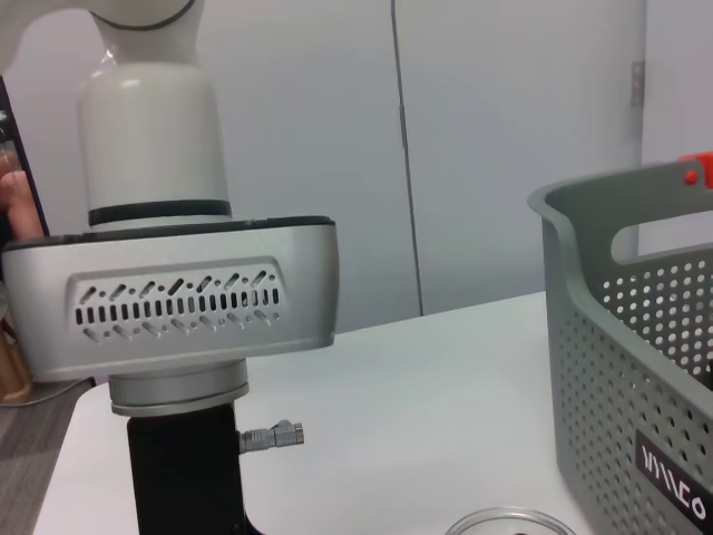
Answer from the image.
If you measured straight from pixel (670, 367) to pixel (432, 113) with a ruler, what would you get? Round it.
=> 19 in
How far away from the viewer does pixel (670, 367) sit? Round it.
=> 11 in
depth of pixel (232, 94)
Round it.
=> 27 in
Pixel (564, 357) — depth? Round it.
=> 16 in
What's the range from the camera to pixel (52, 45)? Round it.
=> 26 in
